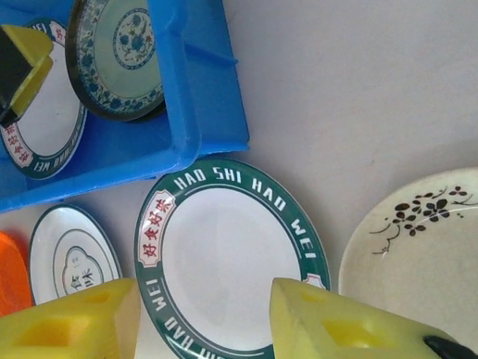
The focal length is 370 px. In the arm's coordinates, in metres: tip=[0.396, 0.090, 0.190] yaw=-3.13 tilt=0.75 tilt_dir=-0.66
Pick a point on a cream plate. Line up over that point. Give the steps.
Cream plate: at (421, 258)
Spot straight below the gripper: (363, 212)
Gap right in the image ≈ 0.033 m
Gap up in the image ≈ -0.024 m
Image right, in the arm's axes = (cos(yaw), sin(yaw)) = (cos(-3.13), sin(-3.13)) = (-1.000, -0.012)
Image up, in the arm's axes = (-sin(yaw), cos(yaw)) = (0.012, -1.000)
Move = gap right × image right + gap up × image up = 0.033 × (-1.000, -0.012) + (-0.024) × (0.012, -1.000) = (-0.033, 0.024) m
New position = tip + move = (0.396, 0.090) + (-0.033, 0.024) = (0.363, 0.114) m
Distance to move = √((-0.033)² + 0.024²) = 0.041 m
Lined up already (within 0.02 m)? 0.041 ≥ 0.02, so no
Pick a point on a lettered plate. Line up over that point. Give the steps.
Lettered plate: at (221, 230)
Spot straight below the gripper: (363, 212)
Gap right in the image ≈ -0.107 m
Gap up in the image ≈ -0.024 m
Image right, in the arm's axes = (cos(yaw), sin(yaw)) = (cos(-3.13), sin(-3.13)) = (-1.000, -0.012)
Image up, in the arm's axes = (-sin(yaw), cos(yaw)) = (0.012, -1.000)
Move = gap right × image right + gap up × image up = -0.107 × (-1.000, -0.012) + (-0.024) × (0.012, -1.000) = (0.107, 0.025) m
New position = tip + move = (0.396, 0.090) + (0.107, 0.025) = (0.503, 0.115) m
Distance to move = √(0.107² + 0.025²) = 0.110 m
Lined up already (within 0.02 m)? 0.110 ≥ 0.02, so no
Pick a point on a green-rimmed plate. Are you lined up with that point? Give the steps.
Green-rimmed plate: at (42, 142)
Spot straight below the gripper: (363, 212)
Gap right in the image ≈ -0.353 m
Gap up in the image ≈ 0.052 m
Image right, in the arm's axes = (cos(yaw), sin(yaw)) = (cos(-3.13), sin(-3.13)) = (-1.000, -0.012)
Image up, in the arm's axes = (-sin(yaw), cos(yaw)) = (0.012, -1.000)
Move = gap right × image right + gap up × image up = -0.353 × (-1.000, -0.012) + 0.052 × (0.012, -1.000) = (0.354, -0.048) m
New position = tip + move = (0.396, 0.090) + (0.354, -0.048) = (0.750, 0.042) m
Distance to move = √(0.354² + (-0.048)²) = 0.357 m
Lined up (within 0.02 m)? 0.357 ≥ 0.02, so no
